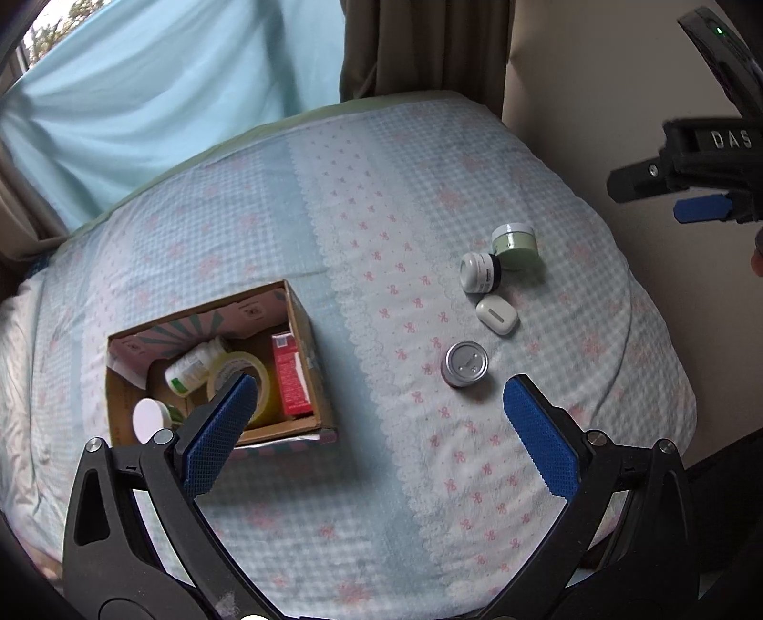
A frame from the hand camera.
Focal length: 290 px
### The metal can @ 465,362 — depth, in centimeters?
33.0 centimetres.

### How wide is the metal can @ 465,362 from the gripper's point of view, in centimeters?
5.9 centimetres.

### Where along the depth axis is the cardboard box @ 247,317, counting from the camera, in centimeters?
34.7 centimetres.

